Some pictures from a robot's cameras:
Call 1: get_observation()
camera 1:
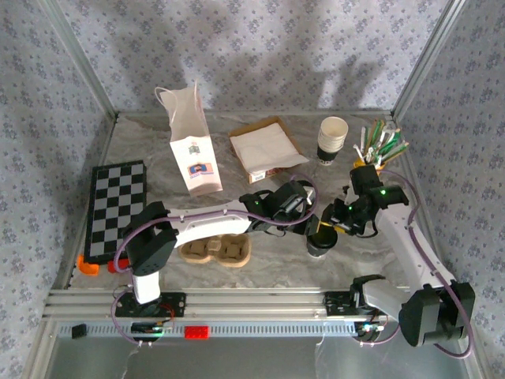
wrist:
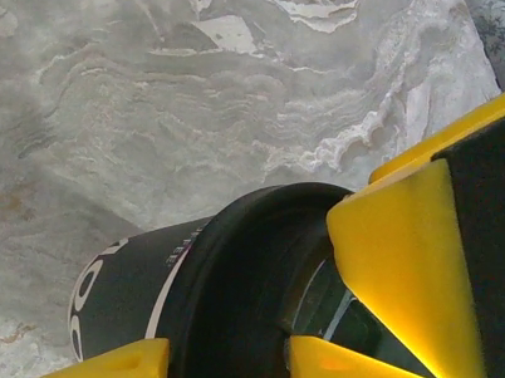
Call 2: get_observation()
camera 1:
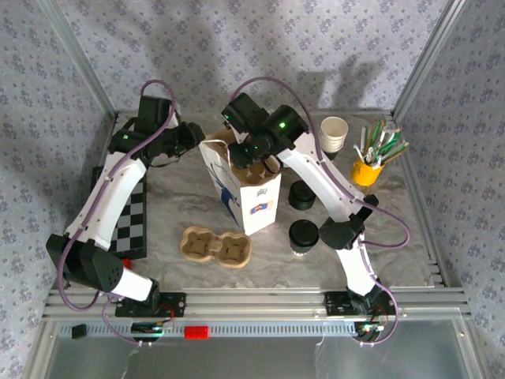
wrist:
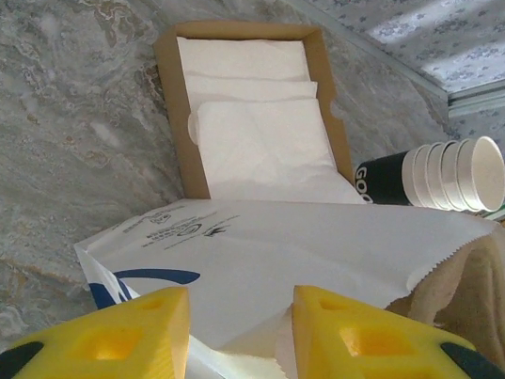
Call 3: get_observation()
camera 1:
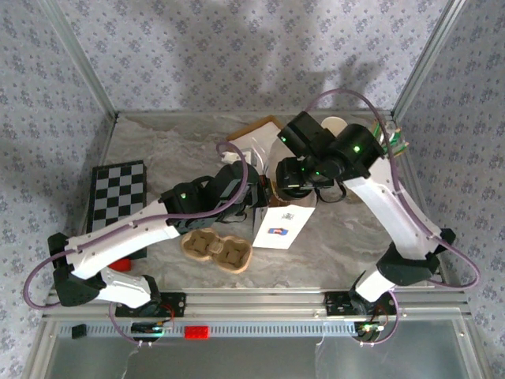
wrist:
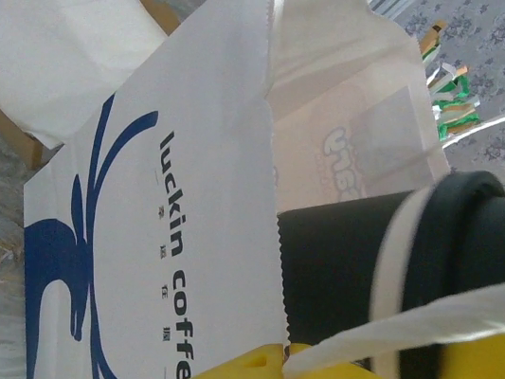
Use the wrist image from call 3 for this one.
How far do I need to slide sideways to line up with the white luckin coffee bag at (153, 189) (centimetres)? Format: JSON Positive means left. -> {"left_cm": 5.7}
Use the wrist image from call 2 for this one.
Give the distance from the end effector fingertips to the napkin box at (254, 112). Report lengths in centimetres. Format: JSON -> {"estimate_cm": 35.3}
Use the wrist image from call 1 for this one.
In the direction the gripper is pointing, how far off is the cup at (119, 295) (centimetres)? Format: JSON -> {"estimate_cm": 4.5}
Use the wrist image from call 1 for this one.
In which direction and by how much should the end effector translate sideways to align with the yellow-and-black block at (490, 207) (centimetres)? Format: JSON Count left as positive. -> {"left_cm": -3.3}
